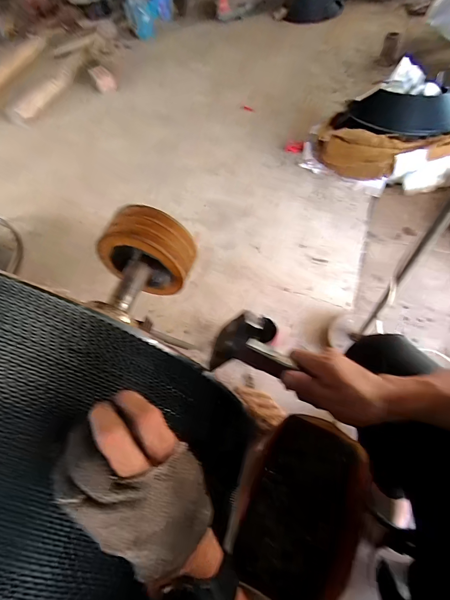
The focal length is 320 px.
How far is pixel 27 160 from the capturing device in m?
1.619

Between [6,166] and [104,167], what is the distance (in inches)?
19.35

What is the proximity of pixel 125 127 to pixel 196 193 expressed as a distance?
66.8 cm

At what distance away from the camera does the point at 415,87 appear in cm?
124.2

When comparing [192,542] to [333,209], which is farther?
[333,209]

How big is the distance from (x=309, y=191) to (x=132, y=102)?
1.140 metres

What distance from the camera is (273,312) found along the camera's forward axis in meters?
1.035

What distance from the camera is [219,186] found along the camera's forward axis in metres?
1.352

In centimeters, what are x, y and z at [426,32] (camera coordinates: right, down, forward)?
(122.1, -161.9, 190.7)

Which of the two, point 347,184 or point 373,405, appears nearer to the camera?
point 373,405

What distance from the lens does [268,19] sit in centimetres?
221.9

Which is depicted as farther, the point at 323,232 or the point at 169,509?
the point at 323,232

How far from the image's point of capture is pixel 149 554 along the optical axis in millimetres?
223

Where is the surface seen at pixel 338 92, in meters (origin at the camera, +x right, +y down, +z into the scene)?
(0.625, -1.138, 1.730)

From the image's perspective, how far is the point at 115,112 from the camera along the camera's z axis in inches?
65.86

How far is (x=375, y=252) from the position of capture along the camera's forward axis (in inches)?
44.79

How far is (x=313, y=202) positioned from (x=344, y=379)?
1.103 metres

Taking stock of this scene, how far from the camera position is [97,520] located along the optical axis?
205 mm

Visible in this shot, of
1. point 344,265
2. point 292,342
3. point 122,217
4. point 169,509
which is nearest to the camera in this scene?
point 169,509

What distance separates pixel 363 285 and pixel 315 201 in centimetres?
43.9

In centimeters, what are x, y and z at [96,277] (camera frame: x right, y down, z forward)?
(-53.2, -9.1, 130.2)

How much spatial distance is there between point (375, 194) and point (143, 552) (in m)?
1.394

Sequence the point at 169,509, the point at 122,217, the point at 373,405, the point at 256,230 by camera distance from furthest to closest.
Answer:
the point at 256,230 > the point at 122,217 > the point at 373,405 > the point at 169,509
